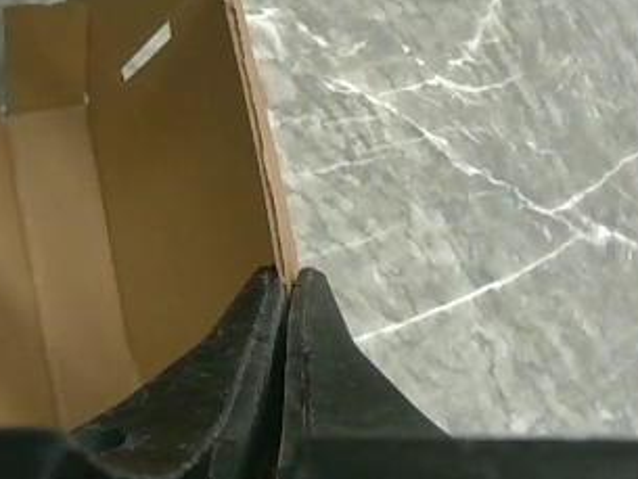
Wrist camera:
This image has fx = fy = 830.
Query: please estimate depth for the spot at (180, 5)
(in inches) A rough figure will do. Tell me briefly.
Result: Relative to the camera, the spot at (180, 5) sits at a depth of 7 inches.
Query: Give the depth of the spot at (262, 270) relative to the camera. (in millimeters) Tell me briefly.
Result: Seen from the camera, the spot at (262, 270) lies at a depth of 144 millimeters.
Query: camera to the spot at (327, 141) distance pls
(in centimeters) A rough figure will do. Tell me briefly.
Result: The spot at (327, 141) is at a depth of 36 centimeters.
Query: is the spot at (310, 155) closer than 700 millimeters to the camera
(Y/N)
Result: Y
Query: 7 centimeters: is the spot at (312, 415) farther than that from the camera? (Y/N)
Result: Y
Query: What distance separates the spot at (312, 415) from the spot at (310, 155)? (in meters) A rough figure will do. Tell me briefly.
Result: Measured in 3D, the distance from the spot at (312, 415) to the spot at (310, 155) is 0.27 meters.
